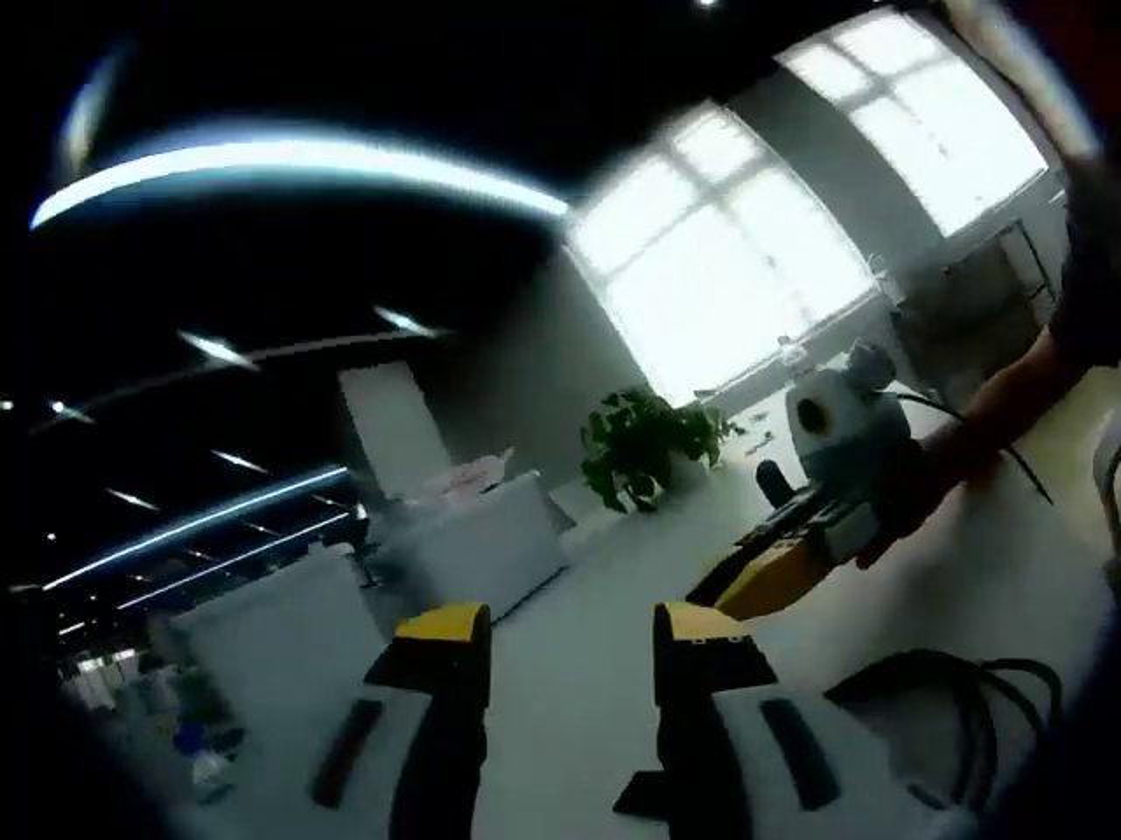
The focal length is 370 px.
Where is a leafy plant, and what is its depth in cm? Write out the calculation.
Location: (647, 441)
Endpoints: (587, 484), (694, 405)
Apparent size = sqrt((694 - 587)^2 + (484 - 405)^2) = 133 px
Actual size ≈ 36.6 cm
Distance from the camera = focal length * actual size / apparent size = 370 * 36.6 / 133 = 101.8 cm
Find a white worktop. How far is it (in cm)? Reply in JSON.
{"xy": [578, 665], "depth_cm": 35.3}
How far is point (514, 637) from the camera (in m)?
0.537
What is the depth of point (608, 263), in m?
2.645
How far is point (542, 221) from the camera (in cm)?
275.7
